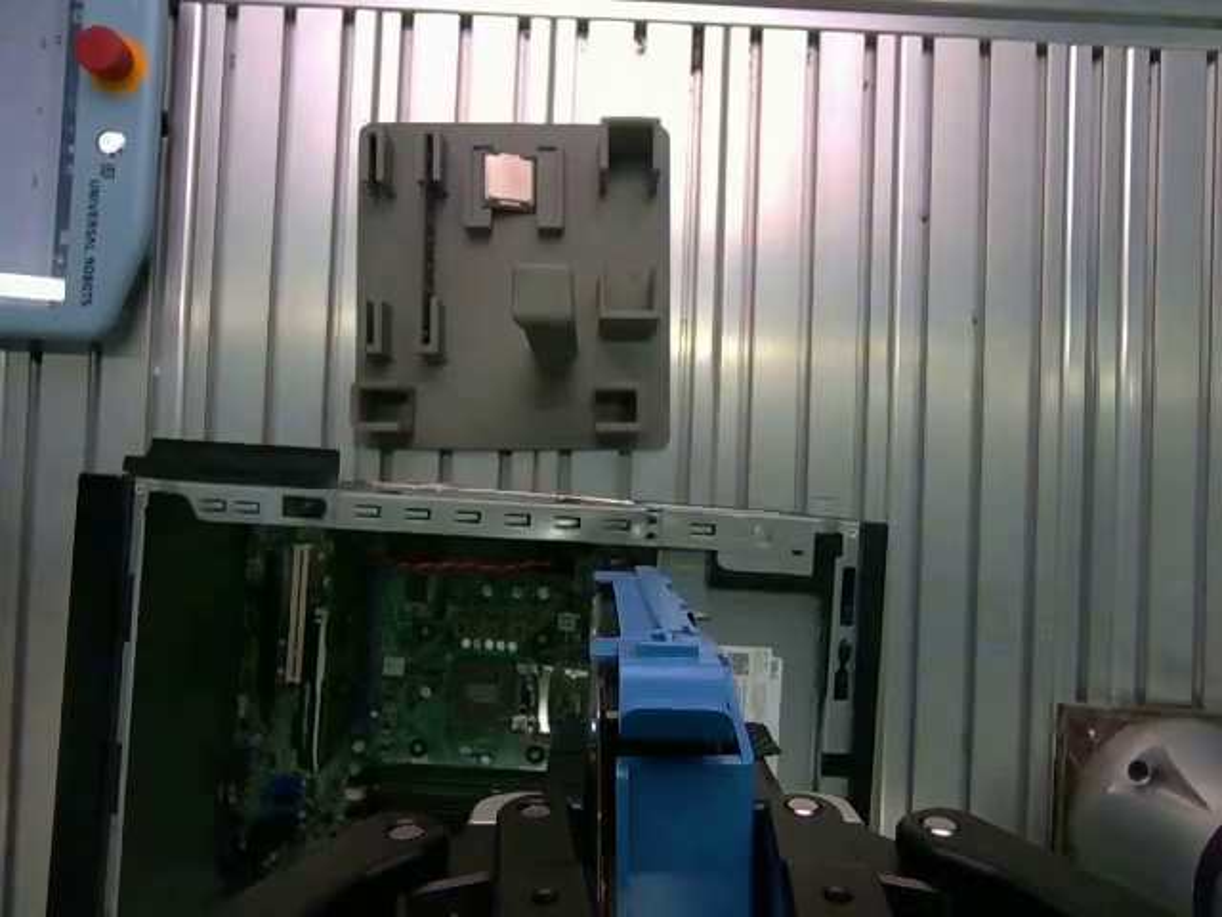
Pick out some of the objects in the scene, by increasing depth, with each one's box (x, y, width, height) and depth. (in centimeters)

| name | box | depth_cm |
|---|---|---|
| silver metal cylinder | [1069, 718, 153, 197] | 45.8 |
| green motherboard | [221, 529, 419, 359] | 48.6 |
| silver square chip | [483, 153, 52, 57] | 49.5 |

